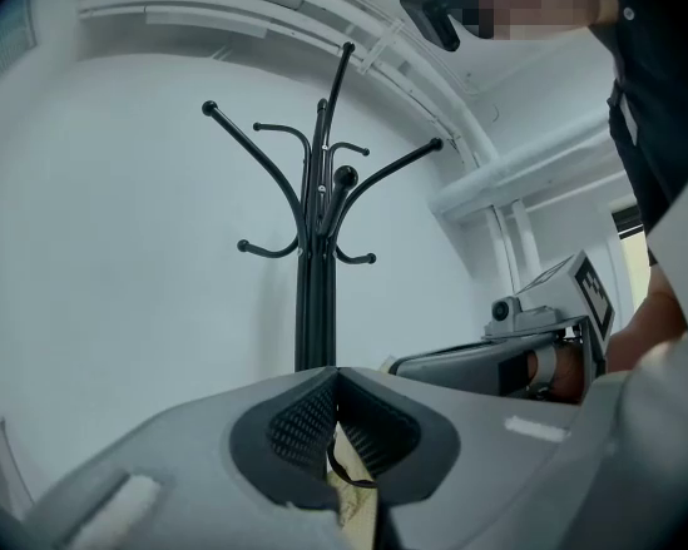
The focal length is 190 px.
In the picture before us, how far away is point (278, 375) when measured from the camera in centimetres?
54.0

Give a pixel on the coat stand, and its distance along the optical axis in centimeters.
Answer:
(313,273), 24.7 centimeters

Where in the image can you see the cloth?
[350,491]

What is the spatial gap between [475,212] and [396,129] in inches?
35.82

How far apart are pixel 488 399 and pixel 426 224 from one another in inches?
50.55

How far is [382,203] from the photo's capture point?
0.978 m

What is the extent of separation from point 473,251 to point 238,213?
1.674 m

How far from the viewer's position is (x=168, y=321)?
1.322ft

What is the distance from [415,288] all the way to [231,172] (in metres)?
0.989

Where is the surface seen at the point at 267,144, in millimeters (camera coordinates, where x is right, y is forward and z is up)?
(-318, 678, 557)

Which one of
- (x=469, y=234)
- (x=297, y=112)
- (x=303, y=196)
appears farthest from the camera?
(x=469, y=234)

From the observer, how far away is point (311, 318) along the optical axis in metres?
0.235

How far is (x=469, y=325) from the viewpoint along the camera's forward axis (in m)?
1.257

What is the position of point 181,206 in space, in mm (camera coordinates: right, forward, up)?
(-520, 471, 225)

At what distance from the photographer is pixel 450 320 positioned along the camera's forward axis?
1117 mm

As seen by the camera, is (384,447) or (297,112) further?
(297,112)

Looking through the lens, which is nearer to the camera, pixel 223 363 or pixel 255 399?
pixel 255 399

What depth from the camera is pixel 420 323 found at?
944mm

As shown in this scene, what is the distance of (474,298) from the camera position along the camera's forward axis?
1.376 m
